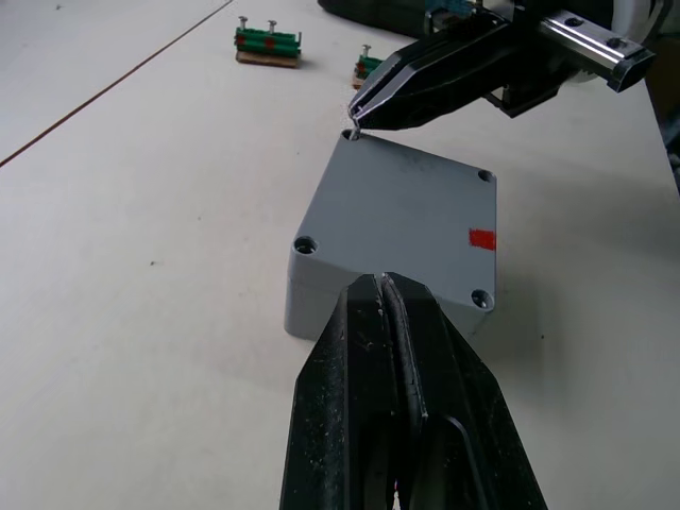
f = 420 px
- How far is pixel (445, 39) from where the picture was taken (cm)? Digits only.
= 17.1
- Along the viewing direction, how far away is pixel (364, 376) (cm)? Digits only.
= 6.2
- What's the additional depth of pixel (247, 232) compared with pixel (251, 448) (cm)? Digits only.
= 6.1
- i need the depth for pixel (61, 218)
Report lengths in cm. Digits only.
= 20.2
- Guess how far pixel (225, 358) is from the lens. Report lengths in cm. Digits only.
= 17.3
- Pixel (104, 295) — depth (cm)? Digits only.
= 18.2
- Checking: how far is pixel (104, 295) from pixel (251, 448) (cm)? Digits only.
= 9.3
